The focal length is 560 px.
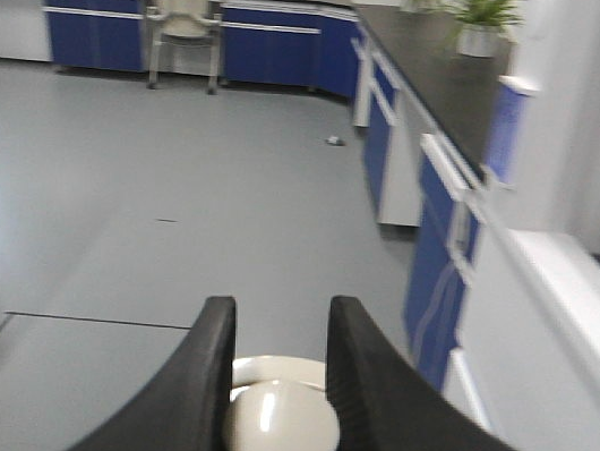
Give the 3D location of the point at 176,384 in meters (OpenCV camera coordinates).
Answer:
(-0.019, 0.024, 0.085)

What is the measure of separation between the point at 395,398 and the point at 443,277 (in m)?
1.312

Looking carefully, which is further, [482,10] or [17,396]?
[482,10]

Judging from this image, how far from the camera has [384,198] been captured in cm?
234.4

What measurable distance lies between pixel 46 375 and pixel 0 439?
0.217m

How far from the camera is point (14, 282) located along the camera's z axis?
1908mm

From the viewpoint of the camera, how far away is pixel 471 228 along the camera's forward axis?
1178 millimetres

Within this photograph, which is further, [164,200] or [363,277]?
[164,200]

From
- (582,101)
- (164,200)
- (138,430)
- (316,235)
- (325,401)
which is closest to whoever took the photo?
(138,430)

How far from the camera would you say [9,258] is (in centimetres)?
203.3

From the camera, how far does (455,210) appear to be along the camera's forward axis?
121.6cm

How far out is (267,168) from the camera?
10.019 ft

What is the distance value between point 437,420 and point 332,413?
0.025 m

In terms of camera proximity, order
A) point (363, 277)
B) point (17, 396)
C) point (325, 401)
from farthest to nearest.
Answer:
point (363, 277), point (17, 396), point (325, 401)

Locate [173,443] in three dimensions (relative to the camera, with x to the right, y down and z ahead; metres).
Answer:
(-0.016, 0.027, 0.071)

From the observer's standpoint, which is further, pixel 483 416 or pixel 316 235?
pixel 316 235

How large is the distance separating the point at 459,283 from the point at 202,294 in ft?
3.266

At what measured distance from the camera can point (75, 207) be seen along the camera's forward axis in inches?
96.28

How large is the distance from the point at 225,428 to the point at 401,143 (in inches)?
86.26

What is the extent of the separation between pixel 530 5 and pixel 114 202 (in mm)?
2197

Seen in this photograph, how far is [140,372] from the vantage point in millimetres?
1581

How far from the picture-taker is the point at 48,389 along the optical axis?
149.5 centimetres

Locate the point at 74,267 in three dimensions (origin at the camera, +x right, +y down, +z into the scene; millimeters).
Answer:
(-815, 153, 2019)
